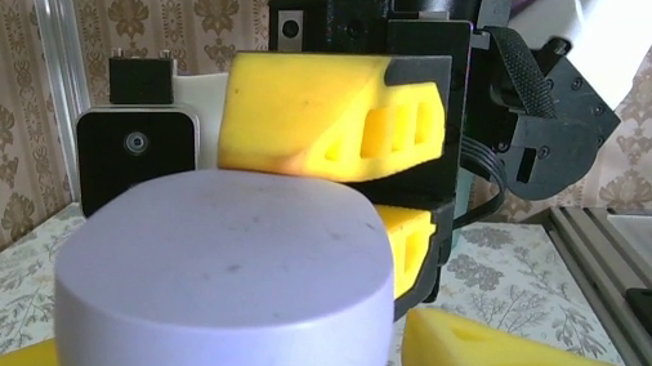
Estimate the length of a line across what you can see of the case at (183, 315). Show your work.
Real size: about 3.5 cm
Edge pixels: (56, 315), (392, 315)
Size in pixels = 392 - 56 = 336 px
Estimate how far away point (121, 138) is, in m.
0.17
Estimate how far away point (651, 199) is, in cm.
66.7
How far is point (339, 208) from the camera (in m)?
0.07
